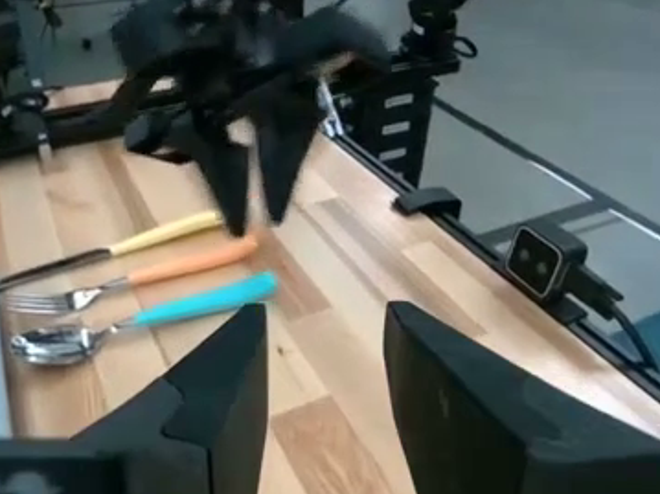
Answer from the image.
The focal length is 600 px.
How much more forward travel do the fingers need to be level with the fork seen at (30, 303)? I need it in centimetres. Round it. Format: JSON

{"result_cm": 31}

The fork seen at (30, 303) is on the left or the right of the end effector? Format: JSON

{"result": "left"}

